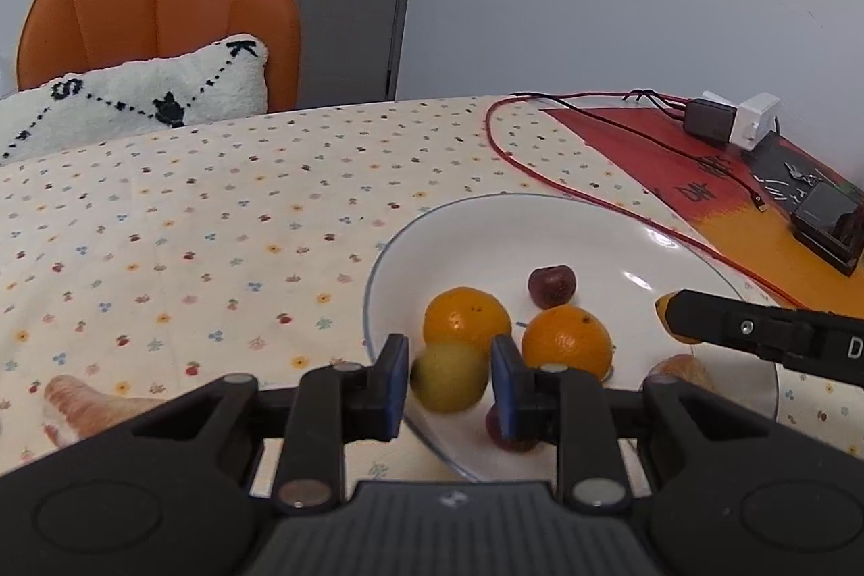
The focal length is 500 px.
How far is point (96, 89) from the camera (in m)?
0.56
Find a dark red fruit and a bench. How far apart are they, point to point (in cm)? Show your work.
Dark red fruit: pixel (552, 283), depth: about 26.3 cm
Bench: pixel (188, 236), depth: about 28.5 cm
Offset across the image: about 22.0 cm
Depth offset = 28.5 - 26.3 = 2.2 cm
Distance = sqrt(offset across the image^2 + depth offset^2) = sqrt(22.0^2 + 2.2^2) = 22.1 cm
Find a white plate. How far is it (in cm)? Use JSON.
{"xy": [594, 221], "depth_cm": 30.5}
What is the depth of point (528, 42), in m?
1.27
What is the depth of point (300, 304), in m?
0.26
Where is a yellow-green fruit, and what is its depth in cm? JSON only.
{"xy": [449, 376], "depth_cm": 14.0}
